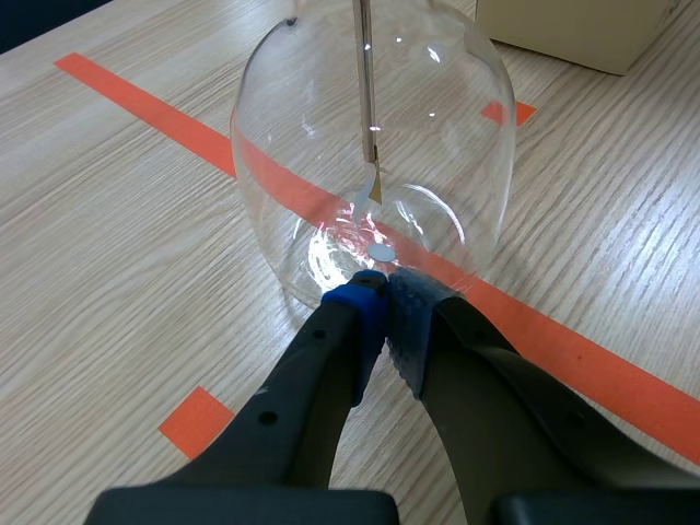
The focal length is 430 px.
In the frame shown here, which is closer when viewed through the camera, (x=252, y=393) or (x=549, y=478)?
(x=549, y=478)

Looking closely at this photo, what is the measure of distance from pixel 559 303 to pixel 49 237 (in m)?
0.242

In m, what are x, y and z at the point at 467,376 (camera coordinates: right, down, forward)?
(0.023, 0.021, 0.085)

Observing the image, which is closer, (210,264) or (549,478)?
(549,478)

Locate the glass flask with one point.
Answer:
(459, 131)

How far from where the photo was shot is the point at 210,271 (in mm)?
192

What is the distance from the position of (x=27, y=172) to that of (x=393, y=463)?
0.265m

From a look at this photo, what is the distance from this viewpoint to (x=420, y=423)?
14.3cm

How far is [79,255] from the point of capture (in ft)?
0.681

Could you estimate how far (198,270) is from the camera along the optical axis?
193mm

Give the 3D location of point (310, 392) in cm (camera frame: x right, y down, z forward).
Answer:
(-0.7, 2.0, 7.3)

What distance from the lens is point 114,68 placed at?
31.6 cm

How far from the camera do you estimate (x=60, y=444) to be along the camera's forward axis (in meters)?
0.154

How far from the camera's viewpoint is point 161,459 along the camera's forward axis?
14.6 centimetres

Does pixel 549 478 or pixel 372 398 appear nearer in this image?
pixel 549 478

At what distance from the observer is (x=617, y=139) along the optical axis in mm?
211

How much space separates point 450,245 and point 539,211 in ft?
0.150

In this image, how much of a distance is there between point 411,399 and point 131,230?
0.524 feet
